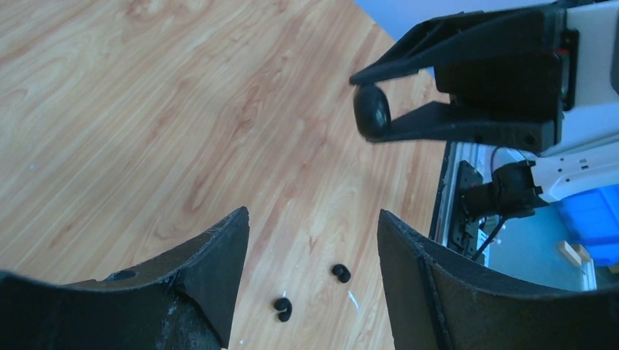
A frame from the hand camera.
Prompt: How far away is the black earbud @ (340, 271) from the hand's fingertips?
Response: 301 mm

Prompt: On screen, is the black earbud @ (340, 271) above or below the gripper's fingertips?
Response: below

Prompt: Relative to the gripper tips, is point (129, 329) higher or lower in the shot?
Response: lower

